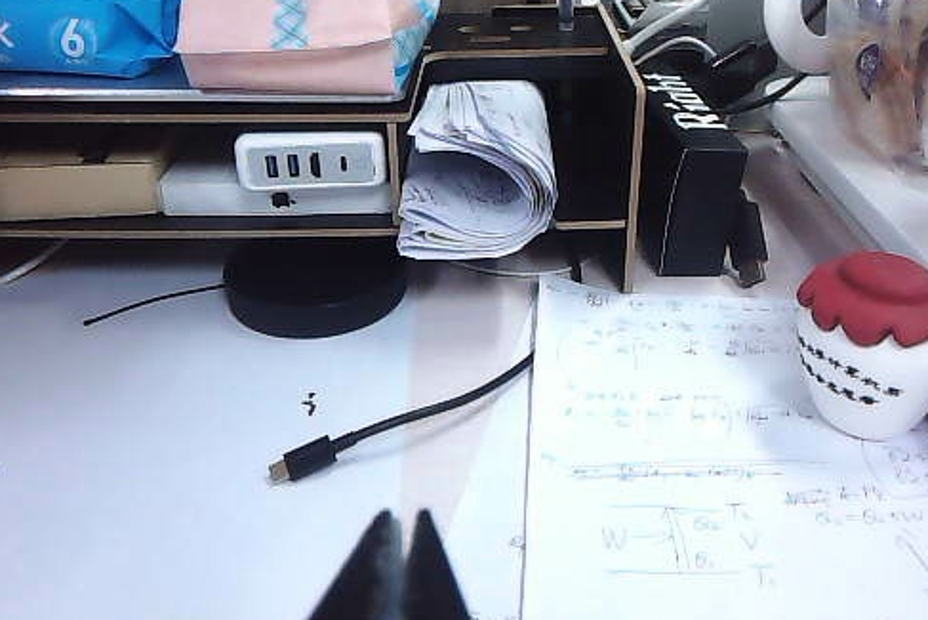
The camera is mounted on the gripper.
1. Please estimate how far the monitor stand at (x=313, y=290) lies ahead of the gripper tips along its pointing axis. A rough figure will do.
29 cm
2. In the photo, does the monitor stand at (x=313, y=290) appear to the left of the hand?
yep
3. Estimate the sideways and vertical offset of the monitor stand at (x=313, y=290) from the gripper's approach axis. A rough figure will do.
left by 9 cm / down by 20 cm
